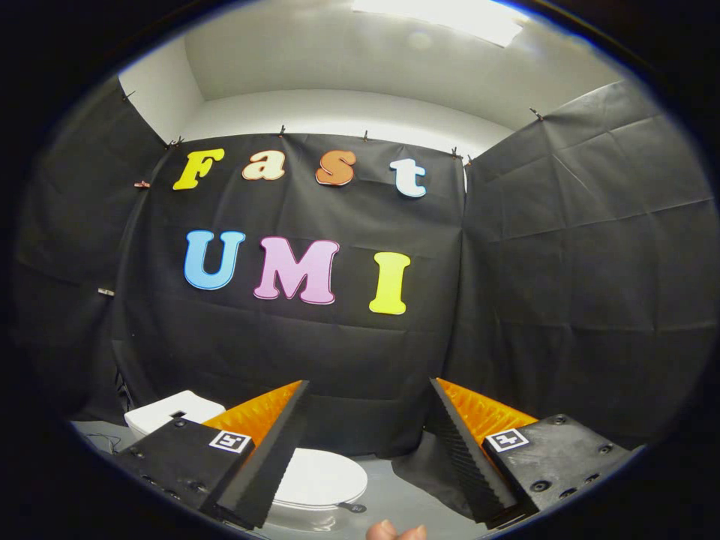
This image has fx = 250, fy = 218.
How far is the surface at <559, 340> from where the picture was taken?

It's roughly 56.0 centimetres from the lens.

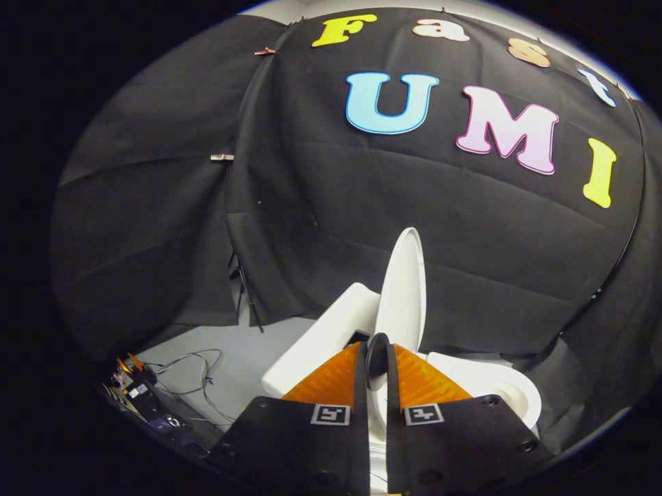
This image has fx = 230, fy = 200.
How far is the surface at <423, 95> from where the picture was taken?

It's roughly 55.5 centimetres from the lens.

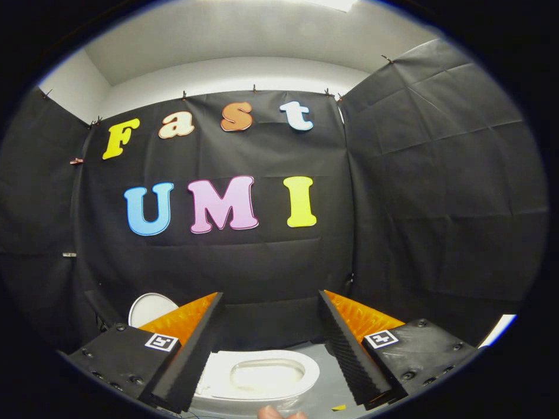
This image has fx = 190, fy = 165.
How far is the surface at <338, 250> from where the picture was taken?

It's roughly 104.5 centimetres from the lens.

